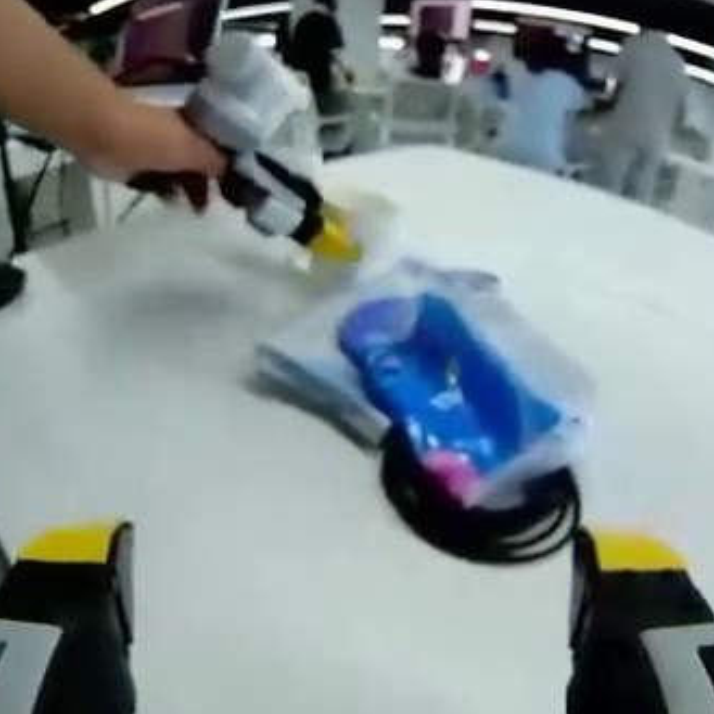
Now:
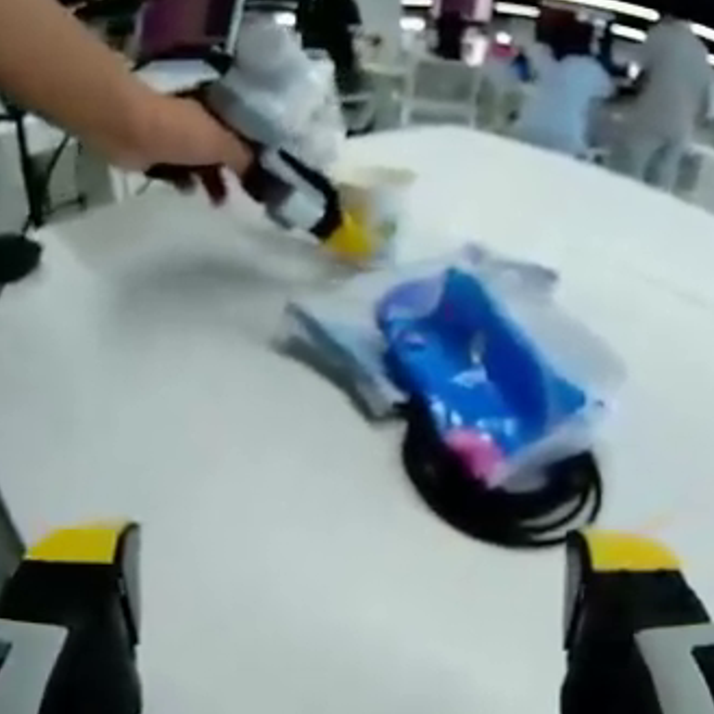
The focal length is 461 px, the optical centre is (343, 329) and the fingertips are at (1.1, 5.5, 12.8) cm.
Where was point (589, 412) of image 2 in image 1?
[565, 429]
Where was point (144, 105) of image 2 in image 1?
[122, 114]
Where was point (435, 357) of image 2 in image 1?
[411, 380]
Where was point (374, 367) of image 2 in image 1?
[355, 392]
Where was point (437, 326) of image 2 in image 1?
[414, 349]
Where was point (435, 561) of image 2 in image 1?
[417, 581]
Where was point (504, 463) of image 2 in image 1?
[481, 482]
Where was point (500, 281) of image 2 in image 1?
[473, 303]
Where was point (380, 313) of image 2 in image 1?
[357, 339]
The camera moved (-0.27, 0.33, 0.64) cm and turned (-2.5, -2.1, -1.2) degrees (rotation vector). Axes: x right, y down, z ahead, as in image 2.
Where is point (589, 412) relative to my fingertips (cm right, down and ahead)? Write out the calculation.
In image 1: (565, 429)
Lens distortion: too large to triangulate
Depth ≈ 19.4 cm
Right of the camera ≈ 11.7 cm
Down from the camera ≈ 4.0 cm
From the fingertips = (right, down, depth) - fingertips = (11.7, 4.0, 19.4) - (1.1, 5.5, 12.8) = (10.6, -1.5, 6.6) cm
If I closed now, would that point be between the fingertips? no
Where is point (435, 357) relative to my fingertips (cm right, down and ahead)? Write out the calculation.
In image 1: (411, 380)
Lens distortion: small
Without the rotation = (411, 380) rotated by (2.5, 2.1, 1.2) degrees = (427, 362)
Parallax in x = 427 - 435 = -8 px, too small to triangulate
Depth ≈ 26.9 cm
Right of the camera = (x - centre x) × depth / focal length = (435 - 343) × 26.9 / 461 = 5.4 cm
Down from the camera = (y - centre y) × depth / focal length = (357 - 329) × 26.9 / 461 = 1.6 cm
From the fingertips = (right, down, depth) - fingertips = (5.4, 1.6, 26.9) - (1.1, 5.5, 12.8) = (4.3, -3.9, 14.1) cm
If I closed now, would that point be between the fingertips? no
